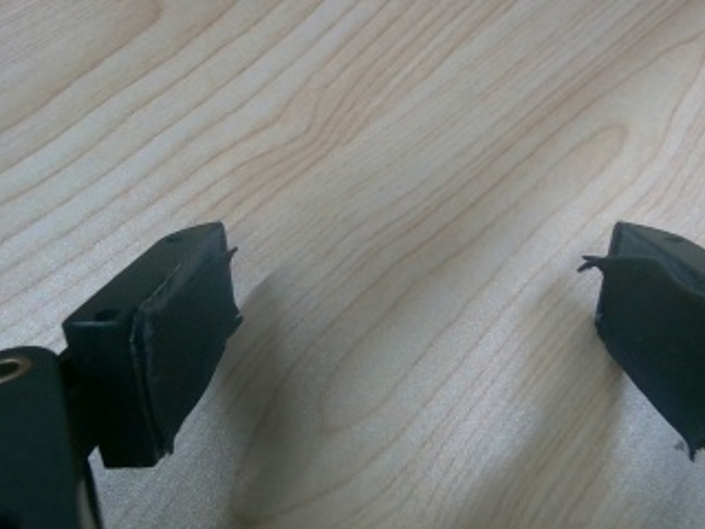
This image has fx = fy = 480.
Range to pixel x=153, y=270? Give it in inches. Roughly 3.0 in.
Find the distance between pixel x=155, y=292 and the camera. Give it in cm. About 6.9 cm from the camera.
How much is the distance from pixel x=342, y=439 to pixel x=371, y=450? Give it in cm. I get 0.6 cm.
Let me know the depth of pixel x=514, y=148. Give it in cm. 11.9 cm, roughly.
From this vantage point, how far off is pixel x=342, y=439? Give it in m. Roughly 0.094 m.
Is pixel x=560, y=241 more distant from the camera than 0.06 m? yes
